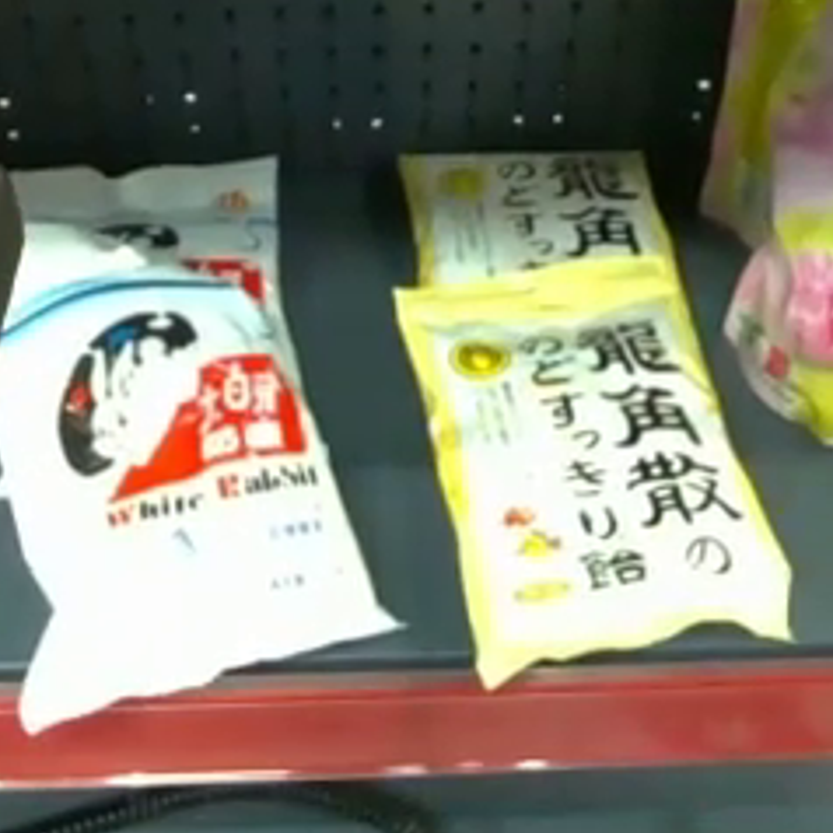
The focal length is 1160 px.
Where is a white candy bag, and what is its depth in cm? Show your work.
Pixel: (180, 512)
Edges: (86, 235), (210, 680)
Span in the image = √((210 - 86)² + (680 - 235)²) = 462 px
Actual span ≈ 18.5 cm
Distance = focal length × actual span / span in the image = 1160 × 18.5 / 462 = 46.5 cm
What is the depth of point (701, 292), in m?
0.562
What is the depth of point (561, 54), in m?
0.575
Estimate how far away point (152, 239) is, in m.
0.542
